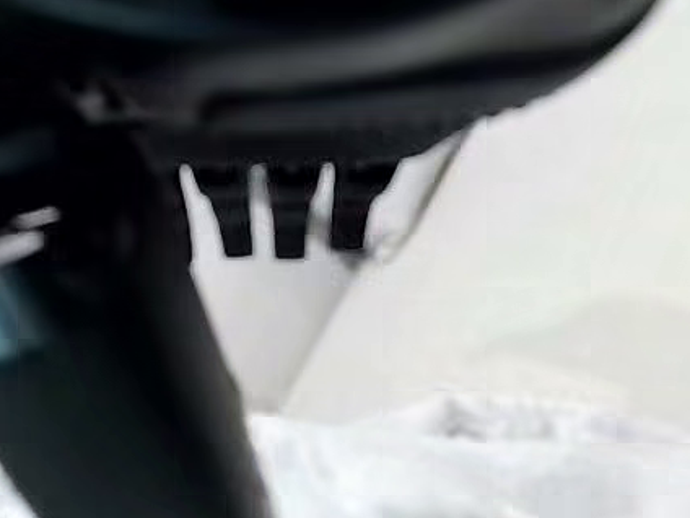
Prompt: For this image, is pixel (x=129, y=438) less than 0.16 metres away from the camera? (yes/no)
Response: Yes

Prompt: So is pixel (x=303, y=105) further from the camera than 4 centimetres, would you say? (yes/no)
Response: Yes

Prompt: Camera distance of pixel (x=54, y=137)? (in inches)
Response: 2.4 inches

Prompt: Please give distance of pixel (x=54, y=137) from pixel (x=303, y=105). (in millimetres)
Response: 32 millimetres

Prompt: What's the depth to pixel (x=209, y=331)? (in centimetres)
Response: 7.5 centimetres

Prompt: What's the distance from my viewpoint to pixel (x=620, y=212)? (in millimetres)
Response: 407 millimetres

